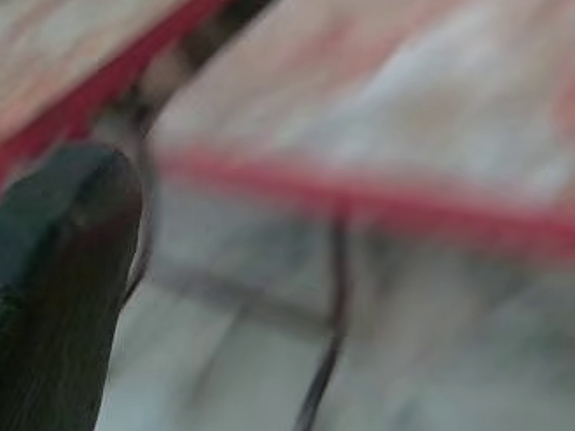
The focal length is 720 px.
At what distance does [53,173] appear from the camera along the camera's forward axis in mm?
89

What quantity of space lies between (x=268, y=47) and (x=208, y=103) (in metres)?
0.040

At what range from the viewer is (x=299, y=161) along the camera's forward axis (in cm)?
23.8

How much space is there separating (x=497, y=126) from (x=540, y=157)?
2.2 cm

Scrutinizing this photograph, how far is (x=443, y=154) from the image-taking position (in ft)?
0.684

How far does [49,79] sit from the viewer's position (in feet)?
1.245

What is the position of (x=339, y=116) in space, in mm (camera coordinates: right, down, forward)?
(18, -35, 244)

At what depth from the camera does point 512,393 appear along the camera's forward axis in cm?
96.0

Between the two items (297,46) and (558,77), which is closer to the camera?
(558,77)

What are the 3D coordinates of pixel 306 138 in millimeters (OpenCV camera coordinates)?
(6, -27, 241)

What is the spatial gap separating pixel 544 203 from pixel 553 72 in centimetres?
5.8

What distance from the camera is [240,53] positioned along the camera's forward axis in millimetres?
308

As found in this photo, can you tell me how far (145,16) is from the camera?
1.302 feet

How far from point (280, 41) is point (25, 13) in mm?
257

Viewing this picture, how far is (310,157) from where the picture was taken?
234mm

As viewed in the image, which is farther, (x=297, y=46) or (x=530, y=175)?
(x=297, y=46)

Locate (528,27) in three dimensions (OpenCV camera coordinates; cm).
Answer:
(8.6, -6.7, 24.3)

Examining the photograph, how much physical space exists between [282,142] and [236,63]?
0.236 feet

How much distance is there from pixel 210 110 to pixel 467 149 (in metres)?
0.112

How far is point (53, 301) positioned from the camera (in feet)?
0.233
